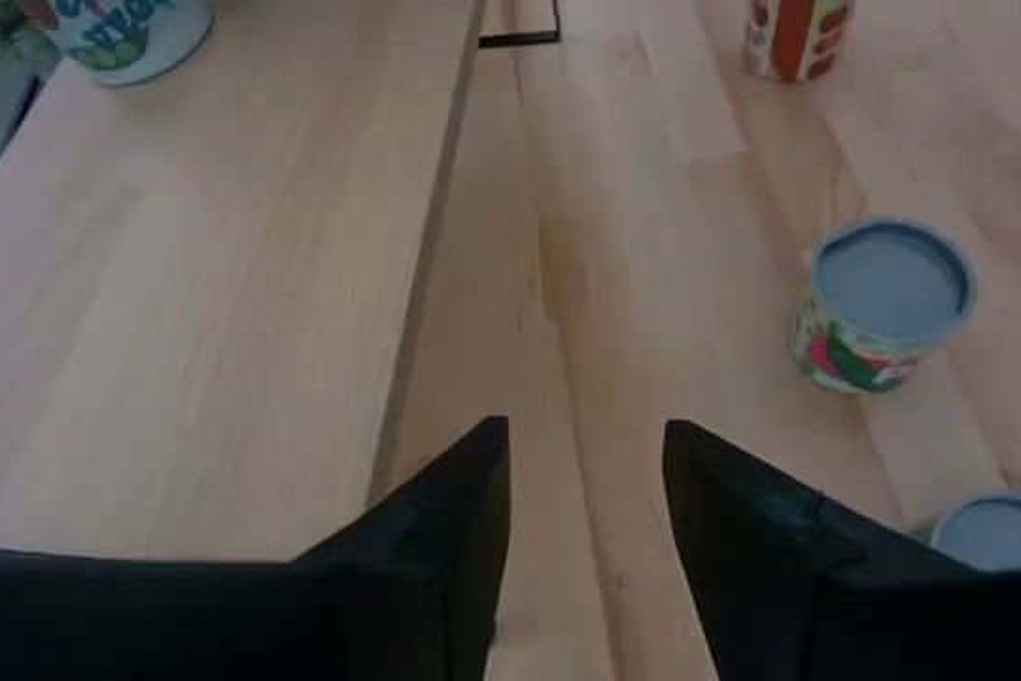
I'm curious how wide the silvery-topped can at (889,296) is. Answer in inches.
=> roughly 3.3 in
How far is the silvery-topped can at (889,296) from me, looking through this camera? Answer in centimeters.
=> Estimated at 26.3 cm.
